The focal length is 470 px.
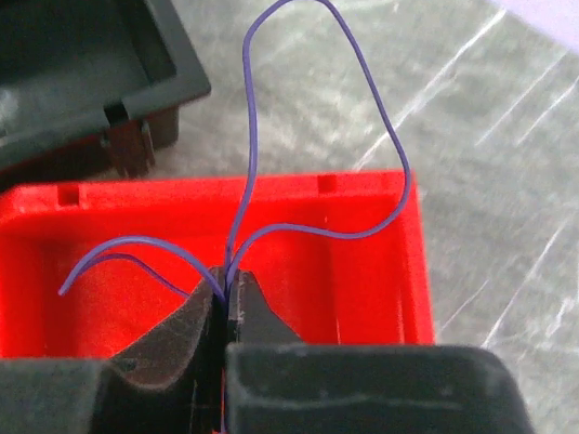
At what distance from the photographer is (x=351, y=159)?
0.261 meters

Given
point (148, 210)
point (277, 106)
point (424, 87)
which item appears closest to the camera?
point (148, 210)

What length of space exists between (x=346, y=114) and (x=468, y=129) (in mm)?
73

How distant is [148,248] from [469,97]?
0.202 metres

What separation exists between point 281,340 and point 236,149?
172mm

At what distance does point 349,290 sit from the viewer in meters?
0.225

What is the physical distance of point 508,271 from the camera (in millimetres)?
272

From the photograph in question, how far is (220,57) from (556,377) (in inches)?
10.03

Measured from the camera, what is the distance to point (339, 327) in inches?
9.43

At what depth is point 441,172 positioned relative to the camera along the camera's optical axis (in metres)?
0.272

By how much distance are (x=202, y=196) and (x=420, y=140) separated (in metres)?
0.157

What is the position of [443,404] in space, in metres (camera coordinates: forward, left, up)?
(0.032, -0.010, -0.012)

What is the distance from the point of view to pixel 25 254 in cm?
19.2

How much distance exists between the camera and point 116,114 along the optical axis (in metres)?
0.159

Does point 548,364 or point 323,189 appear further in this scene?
point 548,364

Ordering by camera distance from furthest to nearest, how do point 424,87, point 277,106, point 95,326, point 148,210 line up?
1. point 424,87
2. point 277,106
3. point 95,326
4. point 148,210

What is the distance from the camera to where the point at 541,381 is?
0.267 metres

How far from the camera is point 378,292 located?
195 millimetres

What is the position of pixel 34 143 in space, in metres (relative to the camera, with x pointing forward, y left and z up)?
(0.149, 0.085, 0.025)

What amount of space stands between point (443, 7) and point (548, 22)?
0.069 metres

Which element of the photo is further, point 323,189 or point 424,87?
point 424,87

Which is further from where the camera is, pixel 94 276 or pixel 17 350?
pixel 94 276

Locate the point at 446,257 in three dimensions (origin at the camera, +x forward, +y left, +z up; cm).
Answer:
(26.5, -8.5, -2.2)
